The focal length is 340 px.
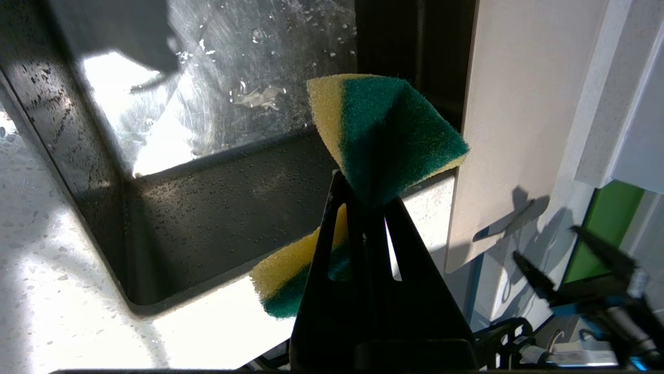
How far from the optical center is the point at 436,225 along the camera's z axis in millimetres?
397

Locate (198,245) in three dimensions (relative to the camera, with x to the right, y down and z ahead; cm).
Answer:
(-12.4, 5.0, 31.4)

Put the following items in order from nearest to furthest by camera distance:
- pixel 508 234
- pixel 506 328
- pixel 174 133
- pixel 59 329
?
pixel 59 329 < pixel 174 133 < pixel 508 234 < pixel 506 328

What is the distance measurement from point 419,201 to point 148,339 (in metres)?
0.275

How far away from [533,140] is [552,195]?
17.4cm

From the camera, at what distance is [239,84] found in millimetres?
430

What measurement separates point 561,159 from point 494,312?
31.3cm

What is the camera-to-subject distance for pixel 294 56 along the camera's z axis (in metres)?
0.459

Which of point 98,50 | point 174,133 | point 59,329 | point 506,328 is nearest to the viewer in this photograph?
point 59,329

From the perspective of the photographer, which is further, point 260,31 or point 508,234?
point 508,234

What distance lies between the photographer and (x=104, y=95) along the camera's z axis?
0.355m

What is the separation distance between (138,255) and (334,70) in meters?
0.361

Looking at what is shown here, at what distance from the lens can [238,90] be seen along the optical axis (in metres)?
0.432

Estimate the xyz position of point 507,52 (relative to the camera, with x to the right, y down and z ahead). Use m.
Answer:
(0.190, -0.149, 0.355)

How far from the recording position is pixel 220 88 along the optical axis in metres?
0.418

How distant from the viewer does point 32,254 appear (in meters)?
0.190

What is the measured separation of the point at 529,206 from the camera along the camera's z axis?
0.518 m

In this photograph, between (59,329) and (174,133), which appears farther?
(174,133)

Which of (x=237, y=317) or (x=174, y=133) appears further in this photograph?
(x=174, y=133)

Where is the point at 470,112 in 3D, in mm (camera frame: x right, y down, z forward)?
(149, -84, 355)

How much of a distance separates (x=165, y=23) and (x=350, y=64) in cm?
25.9

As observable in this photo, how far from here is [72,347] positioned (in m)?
0.220

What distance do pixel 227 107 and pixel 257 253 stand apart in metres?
0.219
